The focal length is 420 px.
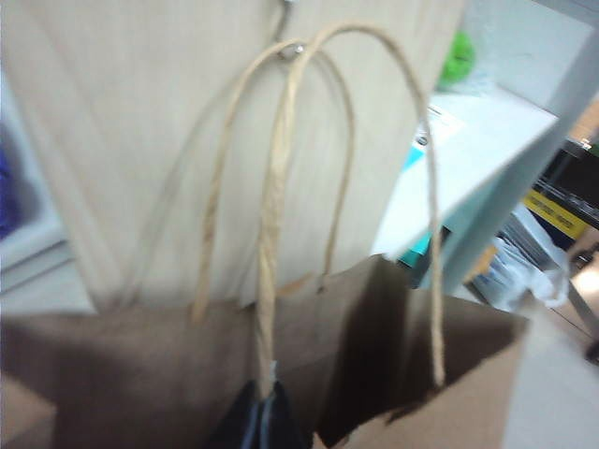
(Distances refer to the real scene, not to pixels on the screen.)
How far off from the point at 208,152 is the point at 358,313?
0.129m

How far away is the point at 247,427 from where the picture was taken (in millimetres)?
81

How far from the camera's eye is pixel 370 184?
25.8 cm

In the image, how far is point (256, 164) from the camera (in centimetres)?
18.7

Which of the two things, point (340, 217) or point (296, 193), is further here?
point (340, 217)

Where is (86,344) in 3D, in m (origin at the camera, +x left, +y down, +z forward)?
(0.099, 0.054, 0.192)

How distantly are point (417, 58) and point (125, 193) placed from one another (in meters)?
0.146

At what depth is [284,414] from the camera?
0.273 ft

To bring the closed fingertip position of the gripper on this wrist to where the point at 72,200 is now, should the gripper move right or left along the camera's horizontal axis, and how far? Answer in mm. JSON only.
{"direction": "left", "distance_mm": 72}

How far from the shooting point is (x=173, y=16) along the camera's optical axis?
12.5 cm

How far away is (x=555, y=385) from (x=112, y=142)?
1.465 metres

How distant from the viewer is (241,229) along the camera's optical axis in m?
0.212

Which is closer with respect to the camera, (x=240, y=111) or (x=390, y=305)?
(x=240, y=111)

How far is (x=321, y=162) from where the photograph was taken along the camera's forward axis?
21.4 centimetres

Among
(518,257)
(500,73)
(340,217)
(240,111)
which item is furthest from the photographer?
(518,257)

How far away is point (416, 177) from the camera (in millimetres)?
501

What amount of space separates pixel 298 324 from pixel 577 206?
1.389 metres

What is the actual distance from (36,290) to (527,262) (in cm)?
134.9

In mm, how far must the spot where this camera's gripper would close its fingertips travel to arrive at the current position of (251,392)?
7

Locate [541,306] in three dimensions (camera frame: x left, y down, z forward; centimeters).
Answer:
(-79.4, 27.5, 145.1)

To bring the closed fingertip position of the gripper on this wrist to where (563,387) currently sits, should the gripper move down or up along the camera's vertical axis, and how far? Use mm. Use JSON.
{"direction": "down", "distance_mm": 443}

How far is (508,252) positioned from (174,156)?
1376 mm

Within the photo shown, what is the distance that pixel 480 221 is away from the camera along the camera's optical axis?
0.842 metres

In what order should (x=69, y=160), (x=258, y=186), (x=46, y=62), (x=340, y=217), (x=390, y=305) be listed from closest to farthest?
(x=46, y=62) → (x=69, y=160) → (x=258, y=186) → (x=390, y=305) → (x=340, y=217)

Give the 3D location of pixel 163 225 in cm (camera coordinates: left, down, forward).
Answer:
(6.1, 0.0, 18.0)

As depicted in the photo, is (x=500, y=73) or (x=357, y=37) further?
(x=500, y=73)

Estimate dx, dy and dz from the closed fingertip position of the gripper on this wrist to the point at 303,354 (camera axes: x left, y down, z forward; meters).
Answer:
(-0.007, 0.034, 0.142)
